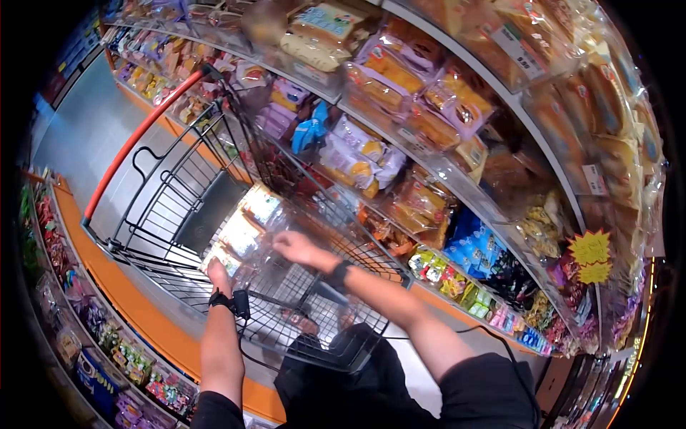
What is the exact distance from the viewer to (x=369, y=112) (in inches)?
16.31

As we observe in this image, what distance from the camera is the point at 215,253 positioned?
0.63 metres

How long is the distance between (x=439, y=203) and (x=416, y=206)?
76 millimetres

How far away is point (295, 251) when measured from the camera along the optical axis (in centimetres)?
46.6

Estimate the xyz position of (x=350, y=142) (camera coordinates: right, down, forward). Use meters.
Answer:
(0.017, -0.216, 0.604)

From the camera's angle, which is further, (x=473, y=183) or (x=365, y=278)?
(x=473, y=183)

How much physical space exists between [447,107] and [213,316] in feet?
1.94

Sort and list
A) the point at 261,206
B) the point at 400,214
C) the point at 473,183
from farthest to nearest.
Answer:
1. the point at 261,206
2. the point at 400,214
3. the point at 473,183

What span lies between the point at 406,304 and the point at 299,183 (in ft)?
2.16

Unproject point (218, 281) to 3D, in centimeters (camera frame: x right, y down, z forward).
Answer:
(-30.3, 15.1, 45.1)

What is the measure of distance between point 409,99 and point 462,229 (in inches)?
18.60

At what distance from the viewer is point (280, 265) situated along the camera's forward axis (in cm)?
85.1

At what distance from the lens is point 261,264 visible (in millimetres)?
797

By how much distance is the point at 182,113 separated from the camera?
29.82 inches

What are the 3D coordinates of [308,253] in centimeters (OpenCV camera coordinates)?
(-7.4, 7.4, 45.4)

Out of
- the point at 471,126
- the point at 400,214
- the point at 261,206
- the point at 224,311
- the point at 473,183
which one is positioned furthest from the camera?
the point at 261,206

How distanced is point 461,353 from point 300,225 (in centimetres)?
80.2

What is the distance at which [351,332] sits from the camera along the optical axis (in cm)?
71.2

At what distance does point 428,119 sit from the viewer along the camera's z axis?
333 mm

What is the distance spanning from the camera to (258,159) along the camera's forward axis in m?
0.77

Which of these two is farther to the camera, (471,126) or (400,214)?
(400,214)

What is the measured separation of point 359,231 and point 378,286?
0.50m

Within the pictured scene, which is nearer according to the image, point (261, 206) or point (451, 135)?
point (451, 135)
